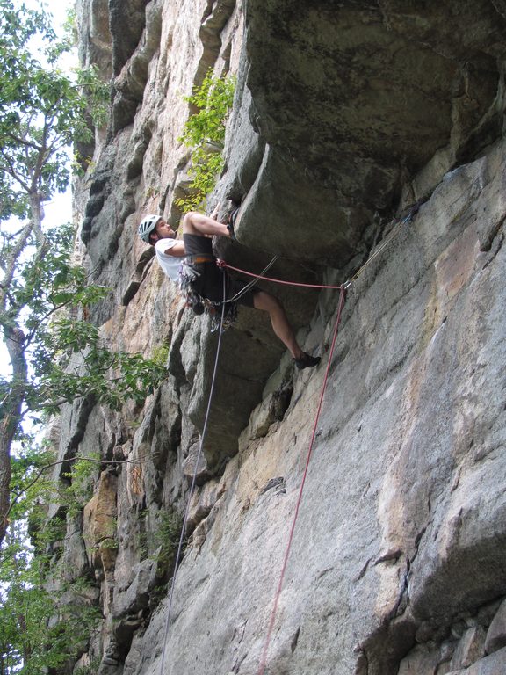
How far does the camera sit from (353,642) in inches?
163

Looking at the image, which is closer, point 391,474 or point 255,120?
point 391,474

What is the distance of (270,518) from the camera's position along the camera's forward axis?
617cm

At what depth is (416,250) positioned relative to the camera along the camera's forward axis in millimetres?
5199

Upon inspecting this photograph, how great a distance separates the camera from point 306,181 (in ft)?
18.6

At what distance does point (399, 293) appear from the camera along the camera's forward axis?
5.31 metres

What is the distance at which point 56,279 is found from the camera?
12695mm

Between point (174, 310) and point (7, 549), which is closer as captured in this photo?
point (174, 310)

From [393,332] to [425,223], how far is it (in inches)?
29.4

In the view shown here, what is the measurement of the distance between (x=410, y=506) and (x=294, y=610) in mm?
1278

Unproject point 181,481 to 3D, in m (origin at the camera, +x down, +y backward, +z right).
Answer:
(1.73, -9.39, -0.86)

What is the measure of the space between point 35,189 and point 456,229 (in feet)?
45.1

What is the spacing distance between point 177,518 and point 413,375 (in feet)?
17.6

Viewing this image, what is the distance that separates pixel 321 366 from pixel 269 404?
48.5 inches

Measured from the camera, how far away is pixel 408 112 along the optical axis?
4.96 metres

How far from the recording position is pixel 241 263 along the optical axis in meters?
6.79

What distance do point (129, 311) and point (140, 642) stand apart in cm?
597

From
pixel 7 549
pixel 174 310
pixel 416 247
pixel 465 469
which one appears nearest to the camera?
pixel 465 469

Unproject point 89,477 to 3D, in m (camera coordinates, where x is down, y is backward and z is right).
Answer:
(2.30, -12.84, -2.69)

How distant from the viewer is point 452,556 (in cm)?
357

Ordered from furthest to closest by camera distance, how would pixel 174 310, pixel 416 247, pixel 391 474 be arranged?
pixel 174 310 > pixel 416 247 > pixel 391 474

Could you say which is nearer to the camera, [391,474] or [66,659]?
[391,474]

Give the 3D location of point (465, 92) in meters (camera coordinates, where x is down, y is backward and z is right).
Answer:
(-1.49, -4.75, 1.29)
